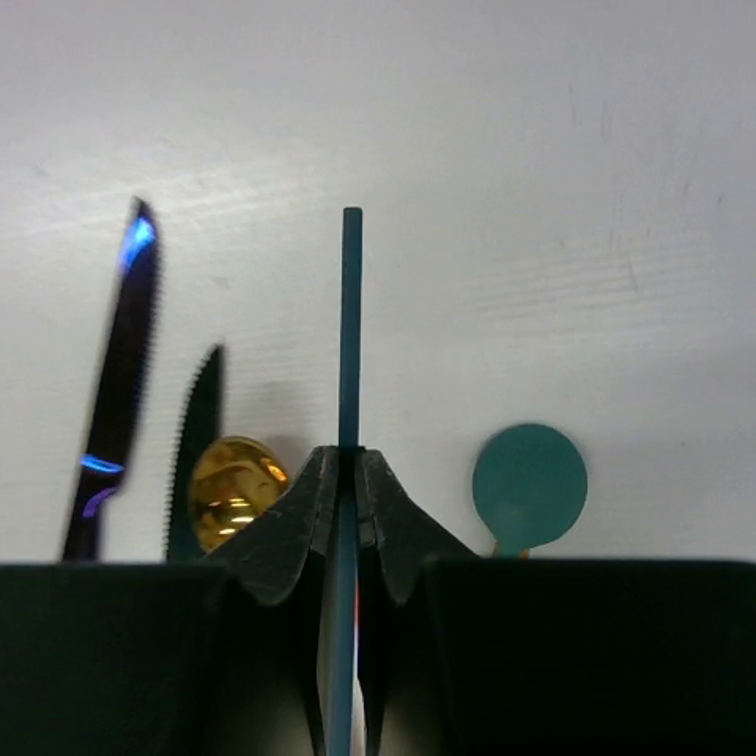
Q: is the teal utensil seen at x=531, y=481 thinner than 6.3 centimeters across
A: yes
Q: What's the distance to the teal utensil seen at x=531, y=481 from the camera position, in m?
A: 0.234
